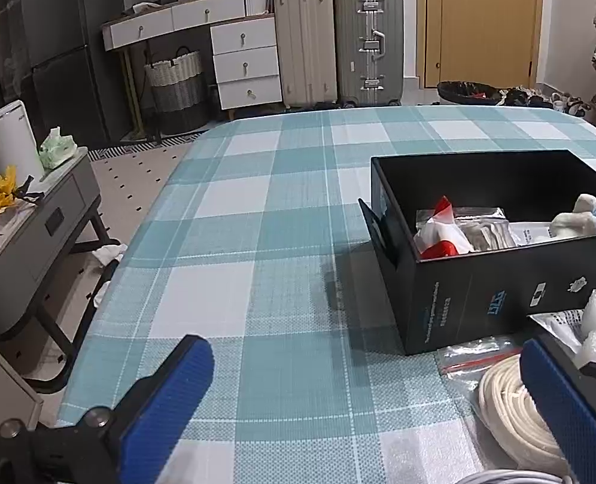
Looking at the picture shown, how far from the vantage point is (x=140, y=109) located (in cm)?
205.0

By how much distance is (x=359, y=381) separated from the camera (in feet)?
0.641

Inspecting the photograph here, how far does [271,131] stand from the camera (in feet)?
1.747

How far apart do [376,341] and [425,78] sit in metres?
2.435

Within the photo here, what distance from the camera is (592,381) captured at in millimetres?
66

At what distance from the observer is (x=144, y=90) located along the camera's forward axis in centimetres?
199.3

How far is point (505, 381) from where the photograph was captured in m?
0.161

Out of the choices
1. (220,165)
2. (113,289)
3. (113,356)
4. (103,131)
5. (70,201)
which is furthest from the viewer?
(103,131)

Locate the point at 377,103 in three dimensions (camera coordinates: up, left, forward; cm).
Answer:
(74.2, -41.0, 183.6)

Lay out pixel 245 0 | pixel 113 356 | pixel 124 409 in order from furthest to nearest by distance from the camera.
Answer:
pixel 245 0, pixel 113 356, pixel 124 409

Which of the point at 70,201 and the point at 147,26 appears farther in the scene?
the point at 147,26

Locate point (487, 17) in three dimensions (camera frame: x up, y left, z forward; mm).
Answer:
(1523, -1201, 1874)

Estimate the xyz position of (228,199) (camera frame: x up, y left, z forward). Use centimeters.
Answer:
(4.4, 7.4, 38.2)

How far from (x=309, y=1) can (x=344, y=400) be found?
185.6cm

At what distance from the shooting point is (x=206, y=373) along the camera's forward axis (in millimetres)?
109

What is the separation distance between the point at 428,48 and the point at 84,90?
7.153ft

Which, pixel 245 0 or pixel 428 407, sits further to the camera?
pixel 245 0

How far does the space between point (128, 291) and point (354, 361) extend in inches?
7.54

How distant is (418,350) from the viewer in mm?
200

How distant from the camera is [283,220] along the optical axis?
13.23 inches

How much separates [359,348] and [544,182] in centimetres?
21.2

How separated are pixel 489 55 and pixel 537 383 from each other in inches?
104.69

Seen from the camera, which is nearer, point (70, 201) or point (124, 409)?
point (124, 409)
